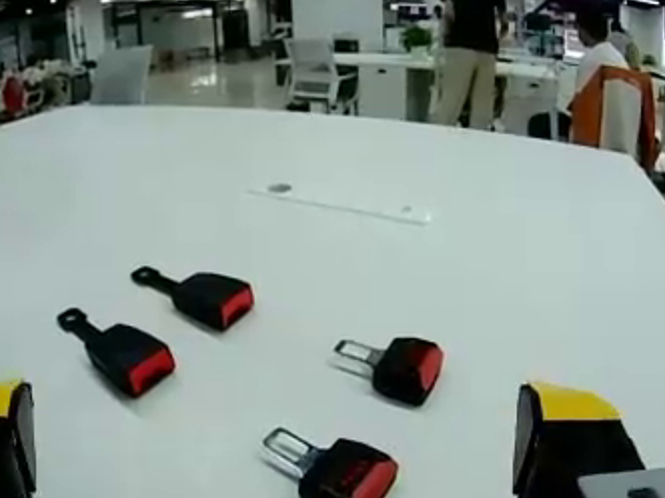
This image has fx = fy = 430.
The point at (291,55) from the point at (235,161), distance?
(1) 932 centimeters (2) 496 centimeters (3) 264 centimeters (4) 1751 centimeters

(3) 264 centimeters

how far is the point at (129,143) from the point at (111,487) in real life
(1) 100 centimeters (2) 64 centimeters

(1) 100 centimeters

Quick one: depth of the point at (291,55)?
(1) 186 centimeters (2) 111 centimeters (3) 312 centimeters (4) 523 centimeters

(3) 312 centimeters

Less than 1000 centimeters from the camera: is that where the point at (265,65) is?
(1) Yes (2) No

(1) Yes

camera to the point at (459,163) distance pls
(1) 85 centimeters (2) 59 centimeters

(1) 85 centimeters

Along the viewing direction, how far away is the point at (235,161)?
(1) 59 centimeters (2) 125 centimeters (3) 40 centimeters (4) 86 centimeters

(4) 86 centimeters

